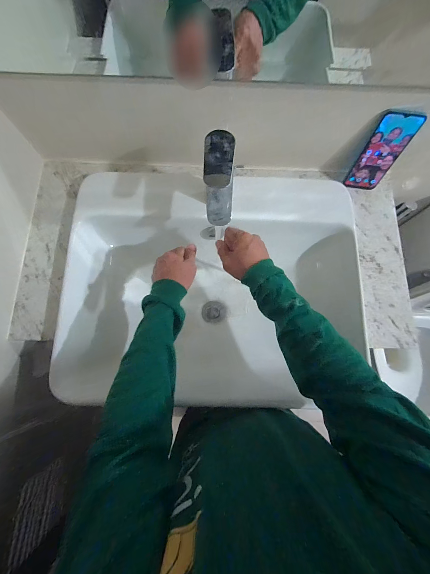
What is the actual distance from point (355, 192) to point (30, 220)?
72.1cm

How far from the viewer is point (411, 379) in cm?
102.2

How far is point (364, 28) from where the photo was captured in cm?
158.9

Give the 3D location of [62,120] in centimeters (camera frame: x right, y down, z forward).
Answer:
(-32.1, -35.1, 53.5)

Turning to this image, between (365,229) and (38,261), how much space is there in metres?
0.707

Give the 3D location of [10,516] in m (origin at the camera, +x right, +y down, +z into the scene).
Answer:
(-0.403, 0.453, 0.501)

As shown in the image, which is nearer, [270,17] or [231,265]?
[231,265]

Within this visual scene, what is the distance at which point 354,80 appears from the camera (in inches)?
27.60

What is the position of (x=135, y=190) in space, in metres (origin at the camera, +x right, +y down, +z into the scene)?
(-0.167, -0.202, 0.534)

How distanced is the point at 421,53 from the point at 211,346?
2076mm

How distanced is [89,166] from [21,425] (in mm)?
587

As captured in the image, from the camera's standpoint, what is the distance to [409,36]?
1.448 metres

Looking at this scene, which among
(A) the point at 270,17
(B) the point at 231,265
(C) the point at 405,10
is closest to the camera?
(B) the point at 231,265

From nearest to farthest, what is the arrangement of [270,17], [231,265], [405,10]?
[231,265]
[270,17]
[405,10]

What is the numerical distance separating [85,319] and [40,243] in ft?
0.633

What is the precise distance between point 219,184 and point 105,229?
11.60 inches

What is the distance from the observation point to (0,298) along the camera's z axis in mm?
478

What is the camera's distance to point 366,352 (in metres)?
0.467

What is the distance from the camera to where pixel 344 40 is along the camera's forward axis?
1689mm

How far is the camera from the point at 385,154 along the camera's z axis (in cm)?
50.5

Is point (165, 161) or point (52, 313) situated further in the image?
point (165, 161)

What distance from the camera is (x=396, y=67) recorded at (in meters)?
1.585

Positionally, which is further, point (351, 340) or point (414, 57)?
point (414, 57)
